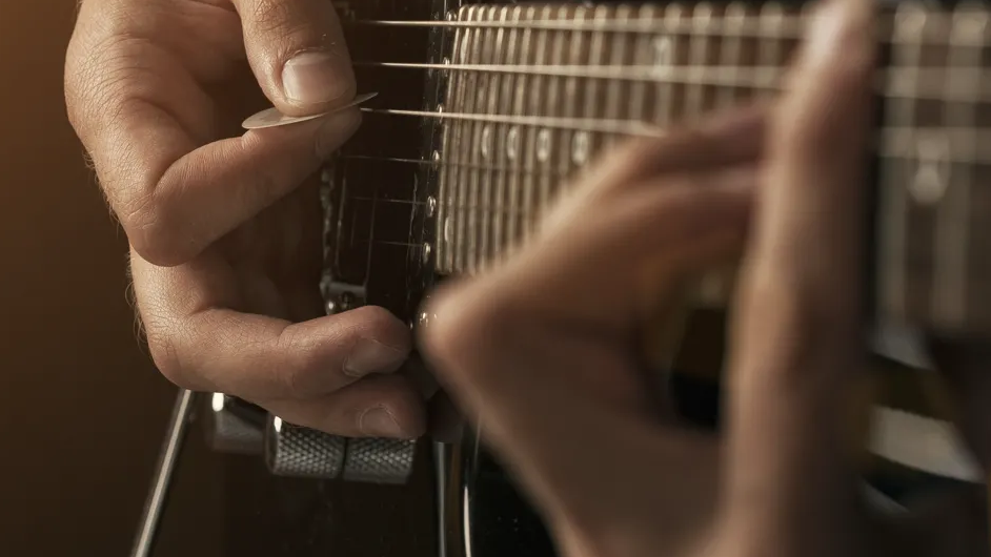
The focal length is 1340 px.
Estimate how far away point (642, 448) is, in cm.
18.4
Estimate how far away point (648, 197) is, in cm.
18.1
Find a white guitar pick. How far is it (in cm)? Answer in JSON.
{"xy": [285, 120], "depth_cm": 27.8}
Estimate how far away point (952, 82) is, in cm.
17.3
